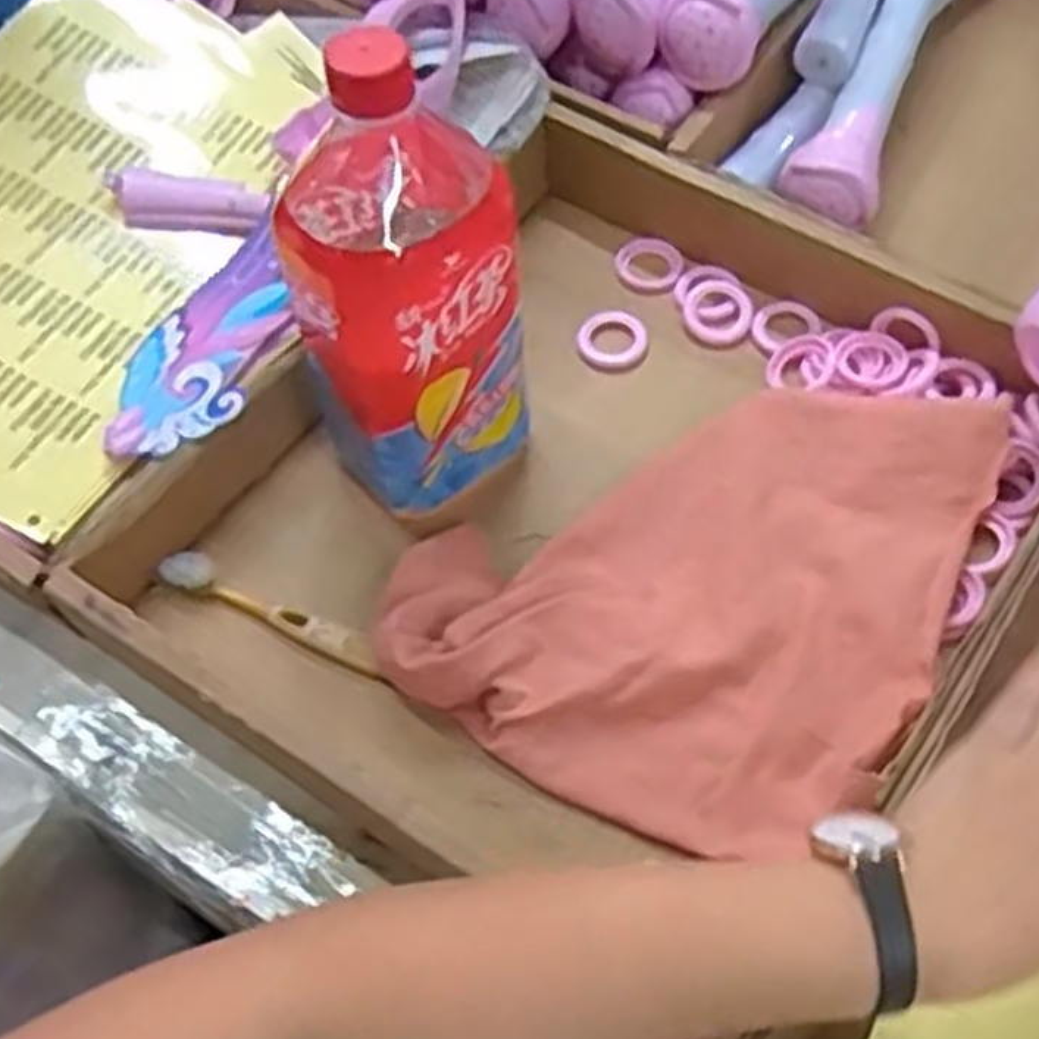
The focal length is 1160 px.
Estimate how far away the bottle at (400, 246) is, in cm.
50.0
